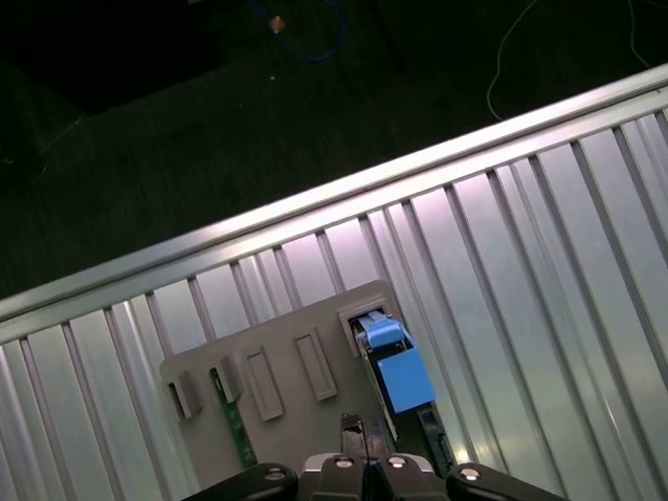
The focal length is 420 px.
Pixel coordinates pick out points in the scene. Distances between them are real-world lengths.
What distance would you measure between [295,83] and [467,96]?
482mm

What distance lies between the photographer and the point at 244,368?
13.17 inches

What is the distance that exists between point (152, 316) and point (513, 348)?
31.1 centimetres

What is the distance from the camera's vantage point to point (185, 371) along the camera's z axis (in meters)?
0.337

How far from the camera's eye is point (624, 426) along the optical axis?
0.344m

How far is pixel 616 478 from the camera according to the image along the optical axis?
34.2 centimetres

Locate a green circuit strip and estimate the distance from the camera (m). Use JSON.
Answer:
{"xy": [235, 429], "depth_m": 0.322}

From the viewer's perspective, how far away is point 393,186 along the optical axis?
36.2 centimetres

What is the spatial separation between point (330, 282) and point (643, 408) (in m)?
0.286

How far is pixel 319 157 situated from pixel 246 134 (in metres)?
0.215

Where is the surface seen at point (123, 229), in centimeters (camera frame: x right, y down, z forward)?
(-58.4, -5.9, 114.1)

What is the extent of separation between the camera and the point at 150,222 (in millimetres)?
1140

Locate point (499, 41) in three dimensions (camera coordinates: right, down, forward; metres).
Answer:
(0.472, -0.594, 1.174)

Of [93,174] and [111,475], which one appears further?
[93,174]

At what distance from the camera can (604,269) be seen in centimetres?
35.3

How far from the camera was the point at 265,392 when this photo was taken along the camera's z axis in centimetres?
33.5

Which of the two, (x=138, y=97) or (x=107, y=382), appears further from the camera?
(x=138, y=97)
